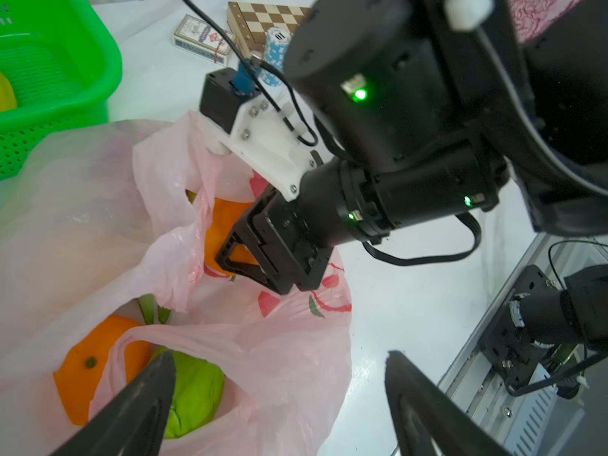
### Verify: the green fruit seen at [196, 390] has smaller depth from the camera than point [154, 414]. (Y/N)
N

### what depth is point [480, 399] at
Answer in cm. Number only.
34.8

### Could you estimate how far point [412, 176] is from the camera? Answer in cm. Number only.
13.6

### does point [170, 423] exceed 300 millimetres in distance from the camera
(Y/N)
N

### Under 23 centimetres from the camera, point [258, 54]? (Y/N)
N

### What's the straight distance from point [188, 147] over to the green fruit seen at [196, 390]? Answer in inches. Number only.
7.0

